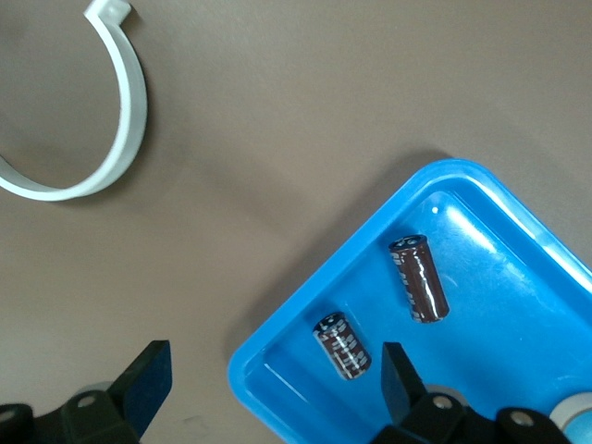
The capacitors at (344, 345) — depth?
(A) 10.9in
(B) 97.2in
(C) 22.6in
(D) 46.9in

A

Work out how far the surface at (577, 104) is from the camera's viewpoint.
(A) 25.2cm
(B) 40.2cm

A

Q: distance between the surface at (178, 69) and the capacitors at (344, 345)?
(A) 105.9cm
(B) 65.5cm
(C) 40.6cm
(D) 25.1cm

D

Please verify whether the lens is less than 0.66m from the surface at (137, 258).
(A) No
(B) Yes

B

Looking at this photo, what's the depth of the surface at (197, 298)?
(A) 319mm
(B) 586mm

A

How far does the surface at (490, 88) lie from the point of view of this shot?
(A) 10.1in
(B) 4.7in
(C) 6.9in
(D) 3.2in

A

